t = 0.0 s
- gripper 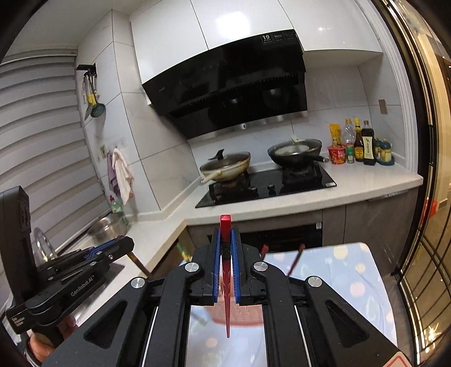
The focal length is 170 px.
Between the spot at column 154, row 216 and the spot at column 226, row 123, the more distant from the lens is the spot at column 226, row 123.
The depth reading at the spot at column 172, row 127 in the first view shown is 1138 millimeters.
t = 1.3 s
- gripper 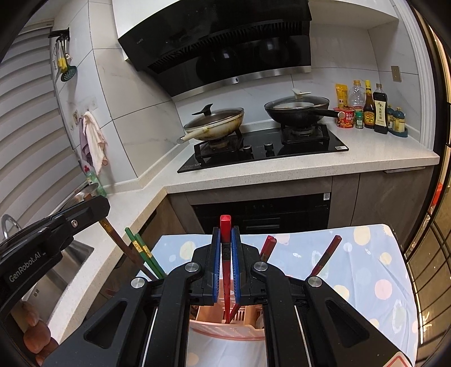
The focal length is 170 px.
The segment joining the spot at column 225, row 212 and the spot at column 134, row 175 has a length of 462 millimeters.
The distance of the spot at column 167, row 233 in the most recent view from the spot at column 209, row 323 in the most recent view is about 623 millimeters.
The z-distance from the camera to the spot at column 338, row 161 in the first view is 939 millimeters.
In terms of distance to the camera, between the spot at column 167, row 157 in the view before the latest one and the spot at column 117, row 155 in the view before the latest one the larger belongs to the spot at column 167, row 157 in the view before the latest one.
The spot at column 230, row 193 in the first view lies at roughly 1015 millimeters from the camera.
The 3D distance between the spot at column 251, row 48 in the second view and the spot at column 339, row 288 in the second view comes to 1019 millimeters.
